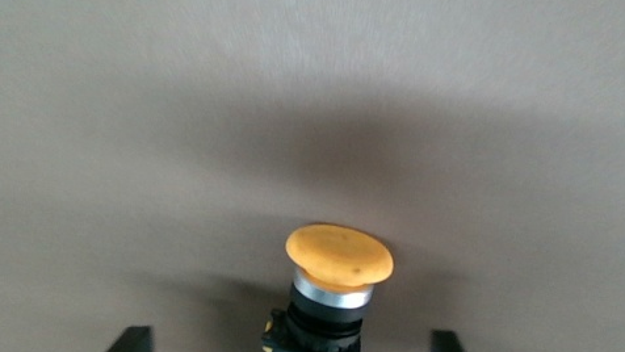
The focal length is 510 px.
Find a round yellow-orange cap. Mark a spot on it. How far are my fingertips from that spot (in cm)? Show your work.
Where the fingertips would meet: at (295, 346), depth: about 16.4 cm
Round yellow-orange cap: at (339, 256), depth: about 18.1 cm
Ahead = object depth - fingertip depth = 18.1 - 16.4 = 1.7 cm
Right of the fingertips: about 1.5 cm
Down from the fingertips: about -2.6 cm
Straight-line distance = sqrt(ahead^2 + right^2 + down^2) = sqrt(1.7^2 + 1.5^2 + (-2.6)^2) = 3.4 cm
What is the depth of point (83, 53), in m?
0.196
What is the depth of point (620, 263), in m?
0.194
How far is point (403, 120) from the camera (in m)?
0.192
